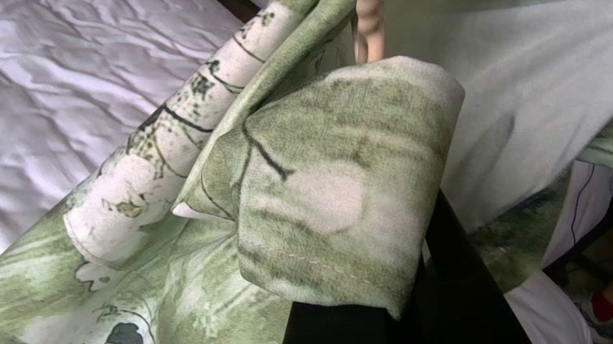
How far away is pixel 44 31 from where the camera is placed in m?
0.621

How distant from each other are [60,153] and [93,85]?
13.4 cm

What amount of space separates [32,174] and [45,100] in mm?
124

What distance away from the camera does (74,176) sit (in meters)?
0.466

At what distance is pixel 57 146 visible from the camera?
1.585ft

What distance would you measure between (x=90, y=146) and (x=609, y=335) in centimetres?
153.4

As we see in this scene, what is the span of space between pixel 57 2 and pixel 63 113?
275mm

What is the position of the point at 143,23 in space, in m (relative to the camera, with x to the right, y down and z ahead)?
(-0.271, -0.248, 0.721)

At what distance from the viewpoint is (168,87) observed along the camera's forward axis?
2.032 ft

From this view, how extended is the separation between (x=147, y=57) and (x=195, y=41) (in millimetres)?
108

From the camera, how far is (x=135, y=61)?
2.094 ft

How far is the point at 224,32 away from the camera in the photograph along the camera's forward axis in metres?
0.800

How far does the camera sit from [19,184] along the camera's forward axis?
43.6cm

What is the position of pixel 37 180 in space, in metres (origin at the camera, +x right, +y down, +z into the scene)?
(-0.273, 0.009, 0.447)

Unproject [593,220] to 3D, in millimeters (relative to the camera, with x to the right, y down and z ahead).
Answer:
(793, 135, 1106)

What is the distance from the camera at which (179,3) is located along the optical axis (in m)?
0.808

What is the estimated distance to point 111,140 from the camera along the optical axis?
0.514 m
